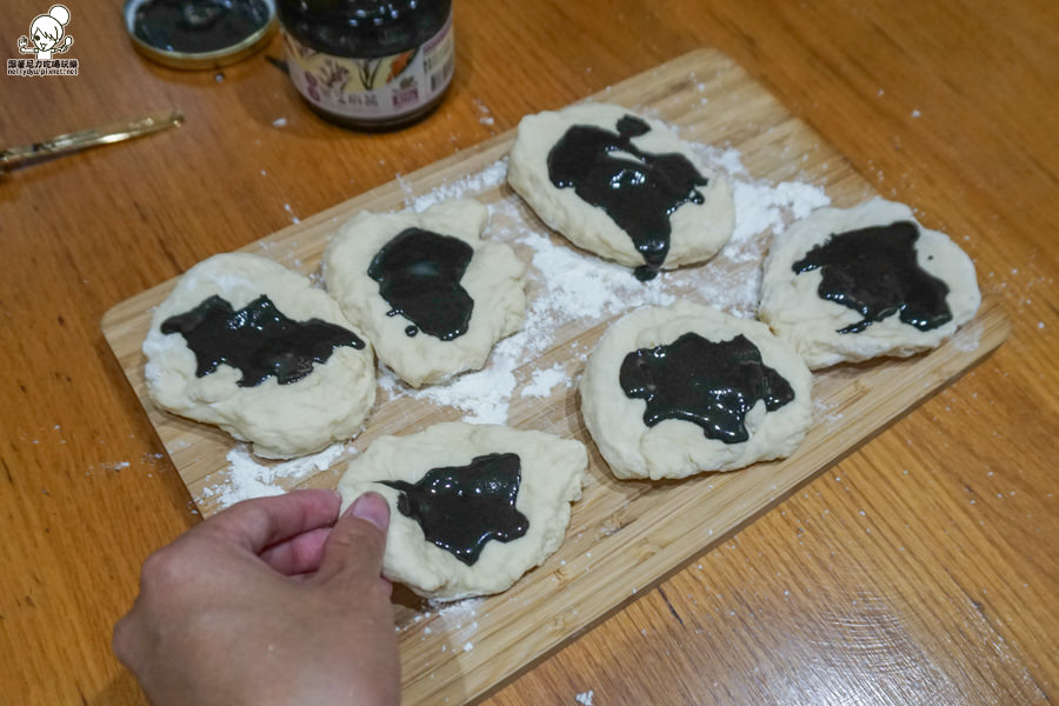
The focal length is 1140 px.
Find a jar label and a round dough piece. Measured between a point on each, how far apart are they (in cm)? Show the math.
Jar label: pixel (373, 78), depth ≈ 52.4 cm
Round dough piece: pixel (460, 450), depth ≈ 45.6 cm
Difference across the image ≈ 17.2 cm
Depth difference = 52.4 - 45.6 = 6.8 cm
Straight-line distance = √(difference across the image² + depth difference²) = √(17.2² + 6.8²) = 18.5 cm
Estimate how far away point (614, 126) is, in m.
0.536
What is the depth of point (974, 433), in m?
0.502
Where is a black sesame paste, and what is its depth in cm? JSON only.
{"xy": [255, 339], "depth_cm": 47.1}
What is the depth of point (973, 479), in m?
0.490
